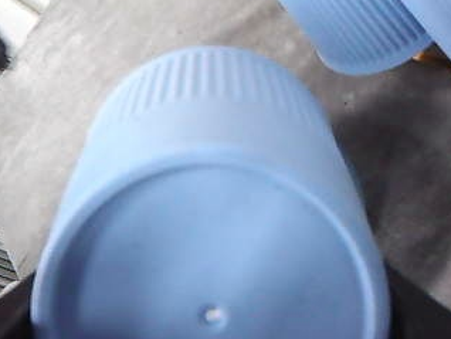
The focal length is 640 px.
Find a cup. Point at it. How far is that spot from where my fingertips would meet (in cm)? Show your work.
Where the fingertips would meet: pixel (213, 287), depth ≈ 12.3 cm
Cup: pixel (212, 305), depth ≈ 10.0 cm
Forward = object depth - fingertip depth = 10.0 - 12.3 = -2.3 cm
Right of the fingertips ≈ 0.0 cm
Down from the fingertips ≈ -0.3 cm
Total distance = √(forward² + right² + down²) = √((-2.3)² + 0.0² + (-0.3)²) = 2.3 cm
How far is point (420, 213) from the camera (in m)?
0.306
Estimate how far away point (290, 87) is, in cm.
13.0
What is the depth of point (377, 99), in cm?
35.6
